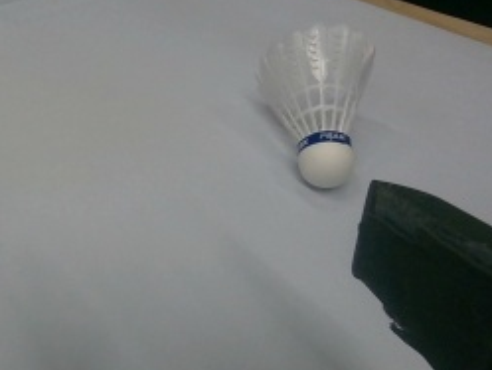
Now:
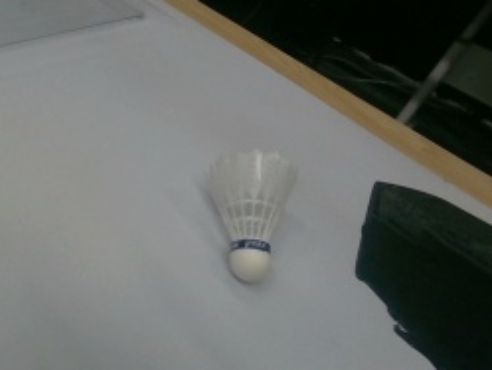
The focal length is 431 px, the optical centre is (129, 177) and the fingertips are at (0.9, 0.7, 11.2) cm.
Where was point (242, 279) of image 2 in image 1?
[317, 186]
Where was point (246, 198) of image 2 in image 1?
[310, 85]
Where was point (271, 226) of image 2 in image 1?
[349, 115]
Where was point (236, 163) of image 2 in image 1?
[291, 44]
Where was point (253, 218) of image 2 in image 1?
[324, 107]
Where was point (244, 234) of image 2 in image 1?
[313, 128]
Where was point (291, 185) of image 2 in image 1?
[367, 69]
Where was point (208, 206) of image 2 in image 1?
[264, 117]
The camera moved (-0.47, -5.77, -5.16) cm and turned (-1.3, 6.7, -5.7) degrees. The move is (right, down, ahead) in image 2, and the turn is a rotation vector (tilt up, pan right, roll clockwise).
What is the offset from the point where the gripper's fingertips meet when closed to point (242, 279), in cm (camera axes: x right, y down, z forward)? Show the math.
Same point in image 1: (317, 186)
Lens distortion: small
Without the rotation = (317, 186) rotated by (1.3, -6.7, 5.7) degrees = (258, 191)
Disparity in y = 191 - 279 = -88 px
Pixels from centre = 191 - 177 = 14 px
Depth = (focal length * move down - pixels from centre * move ahead) / disparity = (431 * (-5.77) - 14 * (-5.16)) / (-88) = (-2486.87 - (-72.24)) / (-88) = -2414.63 / (-88) = 27.4 cm
Right of the camera = (x - centre x) * depth / focal length = (242 - 129) * 27.4 / 431 = 7.2 cm
Down from the camera = (y - centre y) * depth / focal length = (279 - 177) * 27.4 / 431 = 6.5 cm
From the fingertips = (right, down, depth) - fingertips = (7.2, 6.5, 27.4) - (0.9, 0.7, 11.2) = (6.3, 5.8, 16.2) cm
Between the fingers? no
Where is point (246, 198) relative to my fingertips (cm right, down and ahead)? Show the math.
Same point in image 1: (310, 85)
Lens distortion: small
Without the rotation = (310, 85) rotated by (1.3, -6.7, 5.7) degrees = (262, 94)
Disparity in y = 94 - 198 = -104 px
Pixels from centre = 94 - 177 = -83 px
Depth = (focal length * move down - pixels from centre * move ahead) / disparity = (431 * (-5.77) - (-83) * (-5.16)) / (-104) = (-2486.87 - 428.28) / (-104) = -2915.15 / (-104) = 28.0 cm
Right of the camera = (x - centre x) * depth / focal length = (246 - 129) * 28.0 / 431 = 7.6 cm
Down from the camera = (y - centre y) * depth / focal length = (198 - 177) * 28.0 / 431 = 1.4 cm
From the fingertips = (right, down, depth) - fingertips = (7.6, 1.4, 28.0) - (0.9, 0.7, 11.2) = (6.7, 0.7, 16.8) cm
Between the fingers? no
